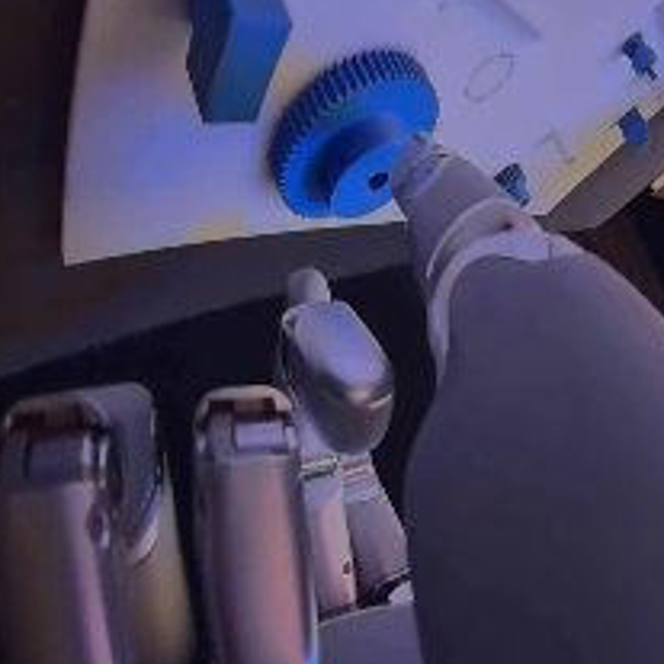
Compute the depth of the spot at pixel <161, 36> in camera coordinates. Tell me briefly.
It's about 3.6 inches away.

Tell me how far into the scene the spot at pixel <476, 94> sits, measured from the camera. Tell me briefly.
Approximately 6.7 inches.

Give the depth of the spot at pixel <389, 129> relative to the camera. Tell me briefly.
Roughly 5.2 inches.

